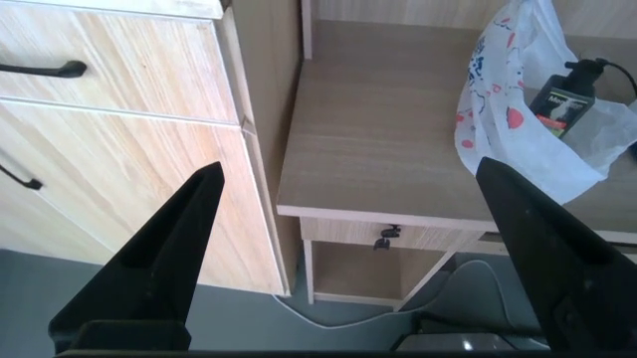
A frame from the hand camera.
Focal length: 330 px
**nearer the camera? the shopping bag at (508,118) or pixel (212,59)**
Pixel (212,59)

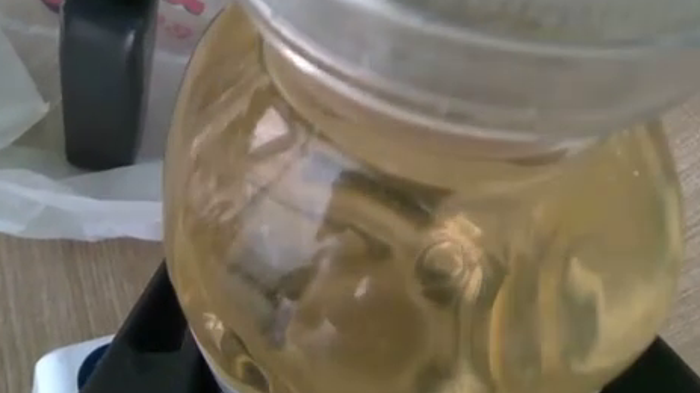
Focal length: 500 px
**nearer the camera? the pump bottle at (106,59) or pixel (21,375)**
Pixel (21,375)

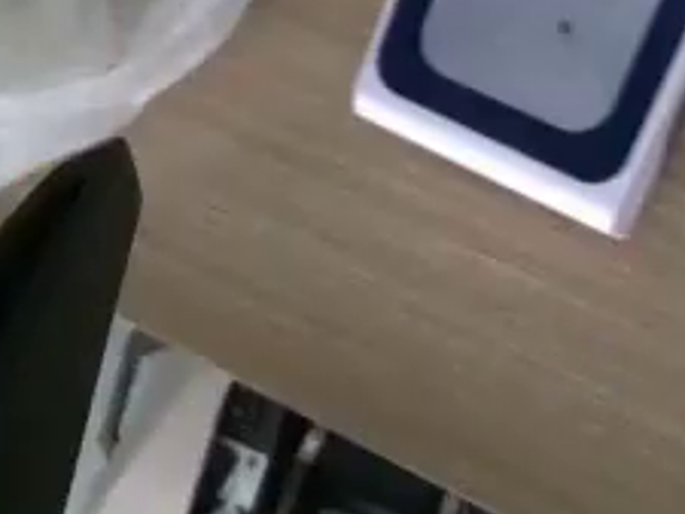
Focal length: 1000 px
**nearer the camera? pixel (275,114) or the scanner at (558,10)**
The scanner at (558,10)

